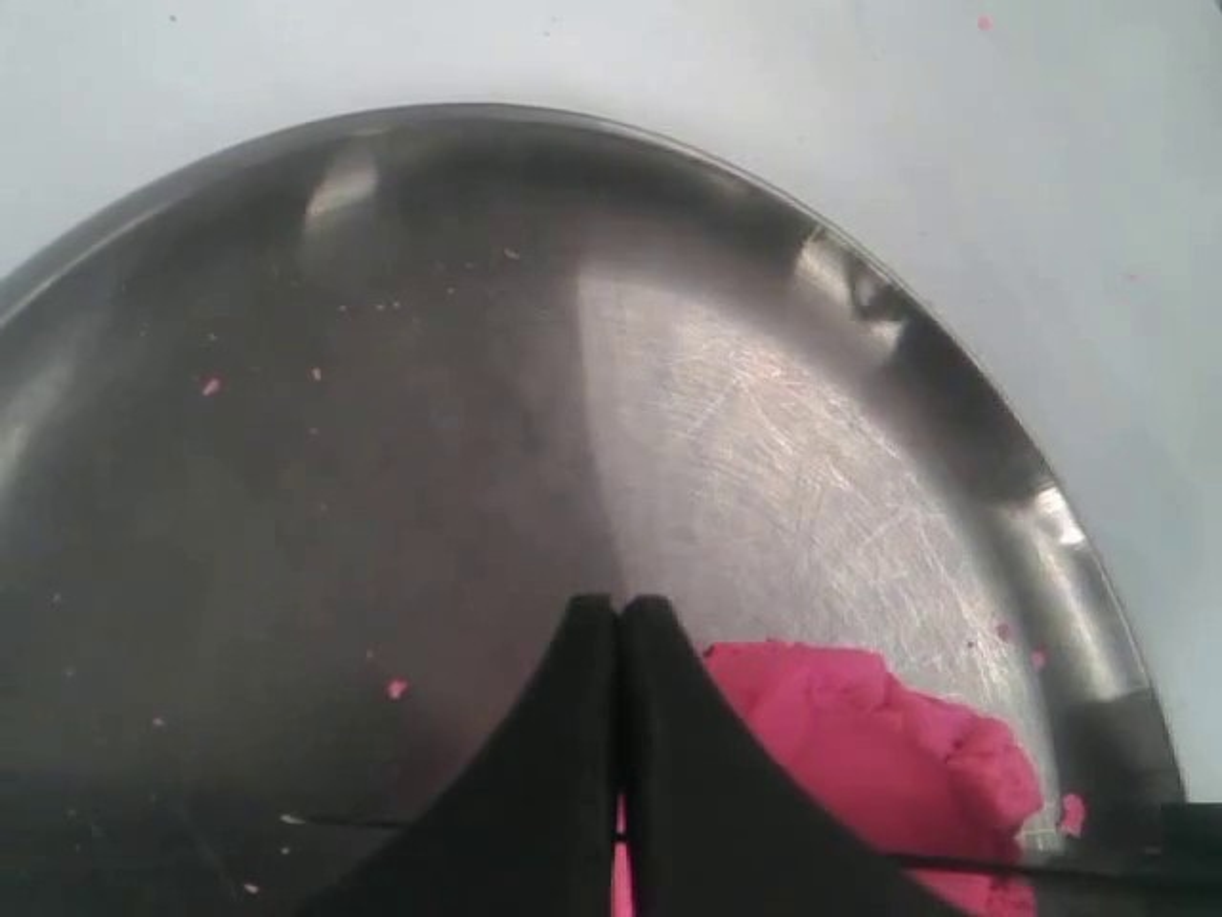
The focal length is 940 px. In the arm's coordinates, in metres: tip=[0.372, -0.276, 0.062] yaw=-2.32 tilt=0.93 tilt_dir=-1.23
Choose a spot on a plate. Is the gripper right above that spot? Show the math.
Plate: at (384, 383)
Going straight down, the gripper lands at: (505, 700)
Gap right in the image: about -0.026 m
Gap up in the image: about 0.047 m
Image right, in the arm's axes = (cos(yaw), sin(yaw)) = (cos(-2.32), sin(-2.32)) = (-0.681, -0.732)
Image up, in the arm's axes = (-sin(yaw), cos(yaw)) = (0.732, -0.681)
Move = gap right * image right + gap up * image up = -0.026 * (-0.681, -0.732) + 0.047 * (0.732, -0.681) = (0.052, -0.013) m
Target = tip + move = (0.372, -0.276) + (0.052, -0.013) = (0.424, -0.289) m
Length of the move = sqrt(0.052^2 + (-0.013)^2) = 0.054 m
Lined up (within 0.02 m)? 0.054 >= 0.02, so no
